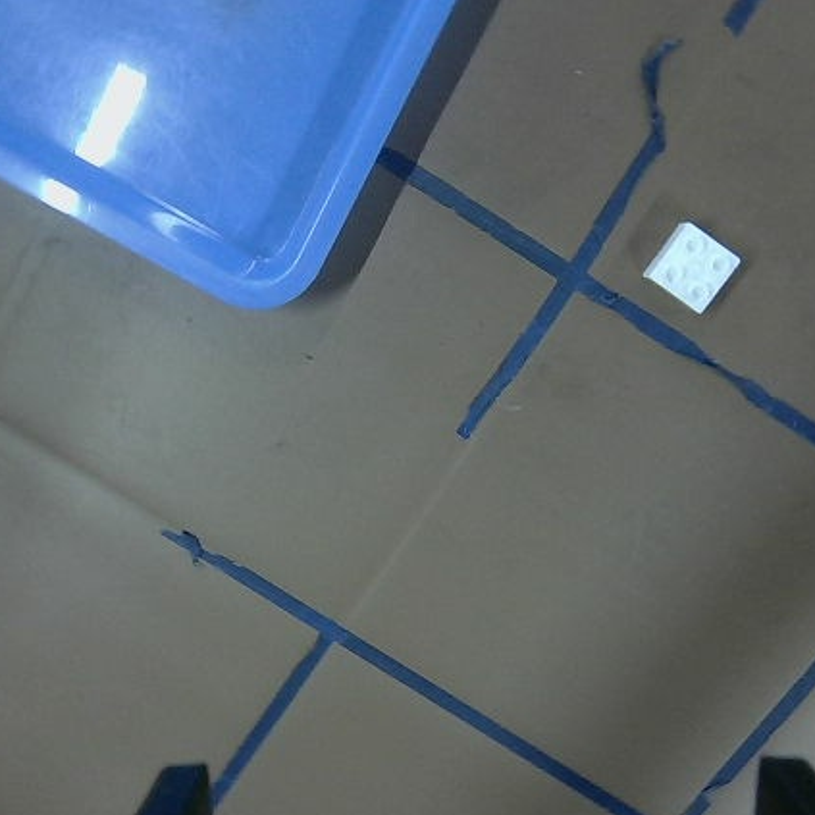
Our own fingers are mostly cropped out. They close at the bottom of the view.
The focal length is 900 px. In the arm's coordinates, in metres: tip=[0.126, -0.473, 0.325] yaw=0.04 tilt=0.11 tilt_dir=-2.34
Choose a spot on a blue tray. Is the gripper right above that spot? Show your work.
Blue tray: pixel (209, 130)
Where the gripper would land: (482, 452)
Offset right in the picture ~ -0.136 m
Offset up in the picture ~ 0.170 m
Picture right, in the arm's axes = (cos(yaw), sin(yaw)) = (cos(0.04), sin(0.04)) = (0.999, 0.040)
Picture up, in the arm's axes = (-sin(yaw), cos(yaw)) = (-0.040, 0.999)
Move = offset right * picture right + offset up * picture up = -0.136 * (0.999, 0.040) + 0.170 * (-0.040, 0.999) = (-0.143, 0.164) m
Target = tip + move = (0.126, -0.473) + (-0.143, 0.164) = (-0.017, -0.309) m
Length of the move = sqrt((-0.143)**2 + 0.164**2) = 0.218 m
Lined up (within 0.02 m)? 0.218 >= 0.02, so no
